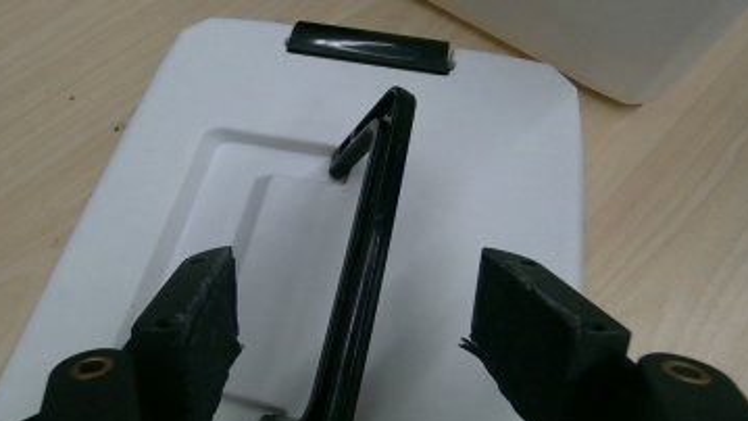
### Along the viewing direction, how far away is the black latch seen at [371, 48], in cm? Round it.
19 cm

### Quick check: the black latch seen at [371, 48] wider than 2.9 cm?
no

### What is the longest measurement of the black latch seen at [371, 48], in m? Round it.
0.07 m

